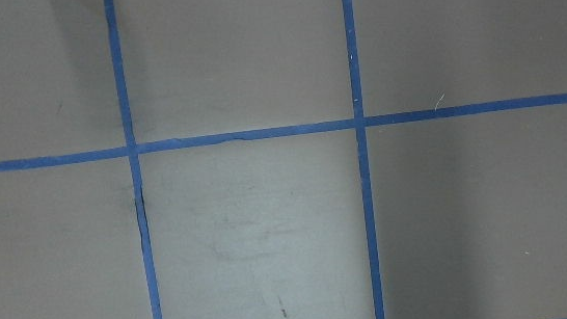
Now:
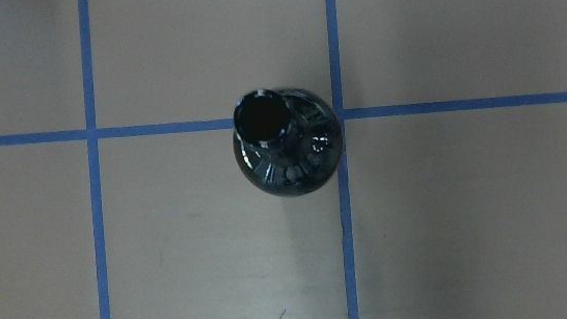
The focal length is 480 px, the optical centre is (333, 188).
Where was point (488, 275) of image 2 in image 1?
[245, 61]
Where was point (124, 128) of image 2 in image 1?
out of view
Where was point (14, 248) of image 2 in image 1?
out of view
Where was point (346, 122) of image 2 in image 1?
out of view
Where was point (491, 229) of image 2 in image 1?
[245, 16]
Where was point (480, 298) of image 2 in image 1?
[239, 83]
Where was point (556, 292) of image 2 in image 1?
[308, 74]
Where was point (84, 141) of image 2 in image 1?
out of view
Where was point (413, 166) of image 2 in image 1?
out of view
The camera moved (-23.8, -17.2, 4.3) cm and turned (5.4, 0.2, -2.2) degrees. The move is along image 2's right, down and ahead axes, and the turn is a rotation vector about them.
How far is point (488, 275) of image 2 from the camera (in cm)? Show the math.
Same point in image 1: (245, 61)
Lens distortion: small
With the camera's turn undone = (245, 61) rotated by (-5.4, -0.2, 2.2) degrees = (249, 105)
Parallax in x = 249 - 488 = -239 px
Pixels from centre = 249 - 333 = -84 px
Depth = (focal length * move right - pixels from centre * move ahead) / parallax = (480 * (-23.8) - (-84) * 4.3) / (-239) = (-11424 - (-361.2)) / (-239) = -11062.8 / (-239) = 46.3 cm
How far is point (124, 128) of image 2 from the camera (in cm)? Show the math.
Same point in image 1: out of view, so can't triangulate
Depth by eye: about 46.8 cm
